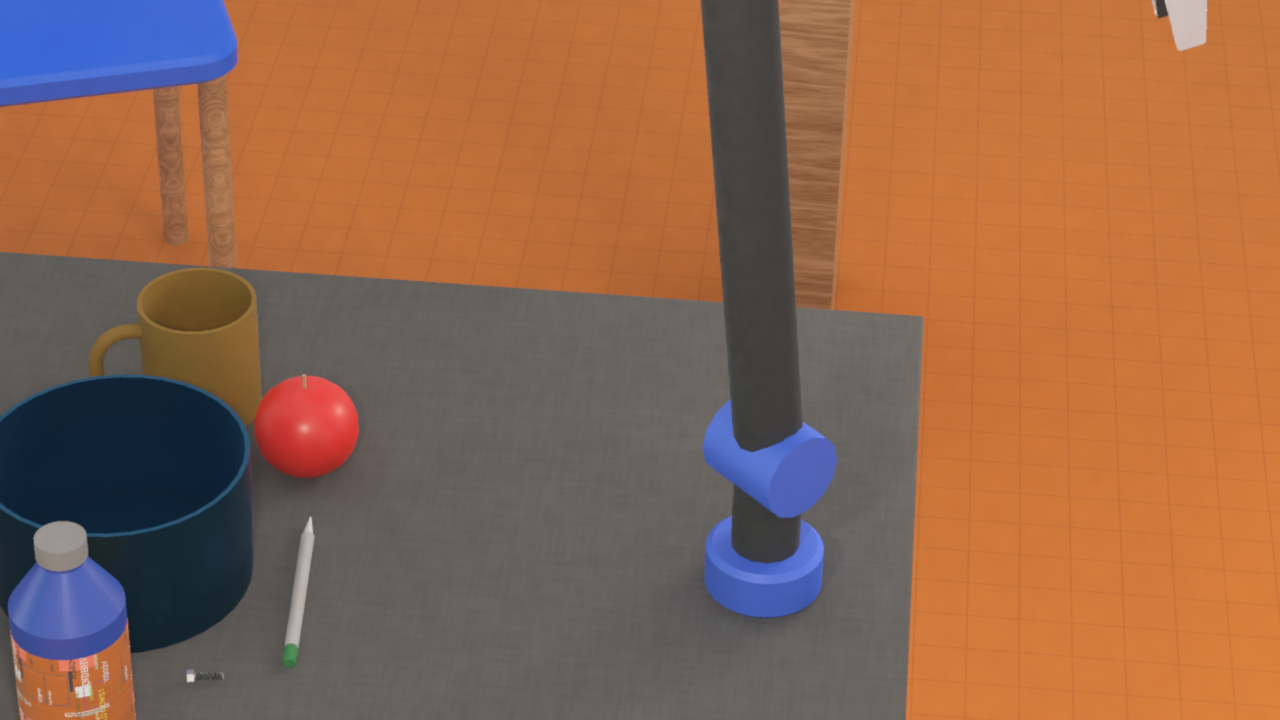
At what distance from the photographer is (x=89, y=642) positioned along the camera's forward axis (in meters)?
1.923

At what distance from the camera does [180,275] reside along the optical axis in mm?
2273

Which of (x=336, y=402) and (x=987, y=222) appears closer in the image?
(x=336, y=402)

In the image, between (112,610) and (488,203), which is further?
(488,203)

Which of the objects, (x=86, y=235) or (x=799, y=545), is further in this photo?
(x=86, y=235)

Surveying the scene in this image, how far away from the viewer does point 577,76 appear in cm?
410.0

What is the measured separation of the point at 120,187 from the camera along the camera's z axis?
12.697 feet

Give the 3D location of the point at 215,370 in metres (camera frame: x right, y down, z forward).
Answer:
(-0.284, 0.007, 2.232)

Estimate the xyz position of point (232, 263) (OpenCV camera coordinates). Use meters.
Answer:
(-0.410, -0.097, 3.353)

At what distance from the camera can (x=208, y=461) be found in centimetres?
217.0

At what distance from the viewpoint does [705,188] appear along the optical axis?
3894mm

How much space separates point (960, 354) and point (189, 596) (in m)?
1.686

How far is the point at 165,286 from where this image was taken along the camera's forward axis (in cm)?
227.0

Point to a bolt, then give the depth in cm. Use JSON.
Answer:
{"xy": [202, 676], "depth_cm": 205.2}

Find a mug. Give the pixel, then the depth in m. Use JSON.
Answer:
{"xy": [196, 335], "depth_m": 2.212}

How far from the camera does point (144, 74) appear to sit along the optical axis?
3195 mm

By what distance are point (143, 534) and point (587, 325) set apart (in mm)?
463

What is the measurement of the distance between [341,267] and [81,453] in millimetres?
1573

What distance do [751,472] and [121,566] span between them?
0.390 meters
